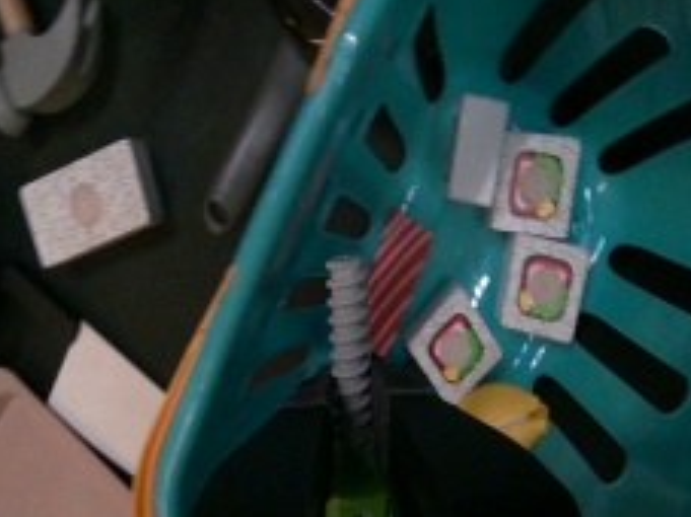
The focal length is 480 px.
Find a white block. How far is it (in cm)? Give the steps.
Pixel: (111, 196)
Edge pixels: (32, 227), (150, 177)
Span in pixels = √((150 − 32)² + (227 − 177)²) = 128 px
True span ≈ 7.1 cm
Distance = focal length × true span ÷ span in pixels = 480 × 7.1 ÷ 128 = 26.6 cm
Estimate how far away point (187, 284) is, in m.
0.282
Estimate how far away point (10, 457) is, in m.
0.316
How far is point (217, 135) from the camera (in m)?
0.265
